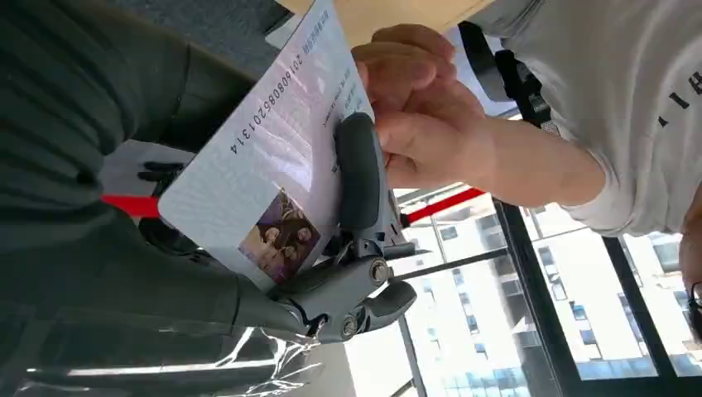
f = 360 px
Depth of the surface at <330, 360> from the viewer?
Somewhere near 2.84 metres.
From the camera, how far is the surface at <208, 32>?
1.38 metres from the camera.
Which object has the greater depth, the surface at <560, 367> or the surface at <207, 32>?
That's the surface at <560, 367>.
